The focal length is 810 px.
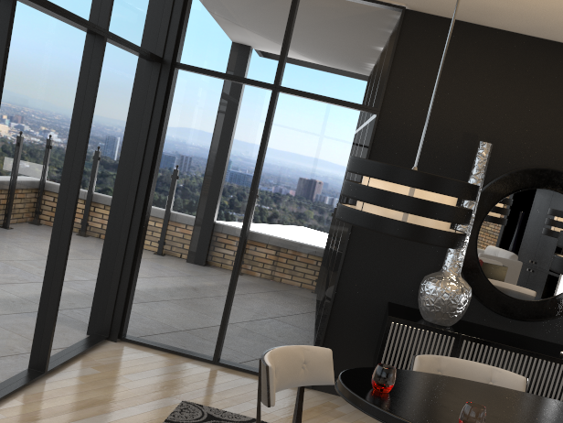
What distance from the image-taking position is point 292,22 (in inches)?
224

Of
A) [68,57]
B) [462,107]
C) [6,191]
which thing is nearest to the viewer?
[6,191]

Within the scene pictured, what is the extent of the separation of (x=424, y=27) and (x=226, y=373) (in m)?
2.76

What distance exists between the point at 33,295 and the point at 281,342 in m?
2.00

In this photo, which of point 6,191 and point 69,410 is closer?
point 6,191

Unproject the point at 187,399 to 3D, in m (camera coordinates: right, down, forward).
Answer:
(-0.59, 1.18, 4.98)

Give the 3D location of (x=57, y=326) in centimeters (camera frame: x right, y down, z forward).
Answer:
(-140, 71, 497)

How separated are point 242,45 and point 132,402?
2.60 m

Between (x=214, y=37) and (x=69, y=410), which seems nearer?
(x=69, y=410)

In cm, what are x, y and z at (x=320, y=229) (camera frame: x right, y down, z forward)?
(28, 13, 579)

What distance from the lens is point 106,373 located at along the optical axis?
514 centimetres

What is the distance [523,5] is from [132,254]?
3048 mm

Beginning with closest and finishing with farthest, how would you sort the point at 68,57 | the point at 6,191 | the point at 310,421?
the point at 6,191
the point at 68,57
the point at 310,421

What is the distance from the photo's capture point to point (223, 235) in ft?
19.3

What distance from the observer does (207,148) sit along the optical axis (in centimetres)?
586

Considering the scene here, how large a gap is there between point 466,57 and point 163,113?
2125 millimetres

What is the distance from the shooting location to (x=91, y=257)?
5.33m

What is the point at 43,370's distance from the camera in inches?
188

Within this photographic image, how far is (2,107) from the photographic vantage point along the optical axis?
12.3 feet

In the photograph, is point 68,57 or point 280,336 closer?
point 68,57

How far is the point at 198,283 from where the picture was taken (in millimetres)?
5914

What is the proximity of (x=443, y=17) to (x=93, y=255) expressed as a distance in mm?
2838

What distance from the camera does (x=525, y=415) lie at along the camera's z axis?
3446 millimetres
